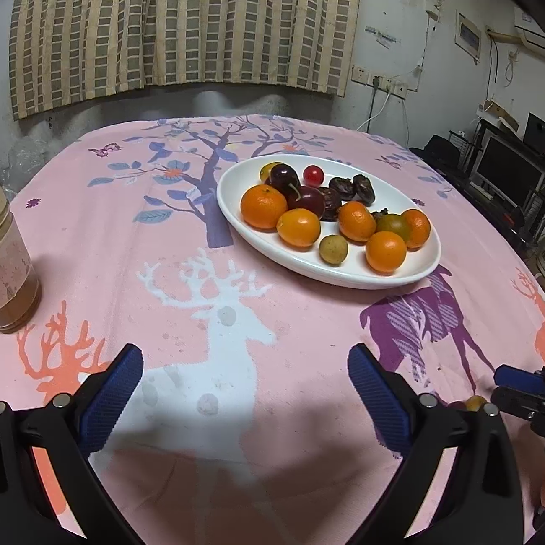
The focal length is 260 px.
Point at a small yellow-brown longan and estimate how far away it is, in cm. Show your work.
Position in the image: (333, 248)
Endpoints: (318, 250), (348, 250)
Apparent size = 348 - 318 = 30 px
Physical size ≈ 2.6 cm
Distance from the camera = focal length × physical size / apparent size = 260 × 2.6 / 30 = 22.5 cm
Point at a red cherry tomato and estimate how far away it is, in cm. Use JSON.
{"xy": [312, 175], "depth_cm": 31.8}
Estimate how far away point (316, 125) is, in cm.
59.4
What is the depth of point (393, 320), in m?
0.19
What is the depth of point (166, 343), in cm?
16.5
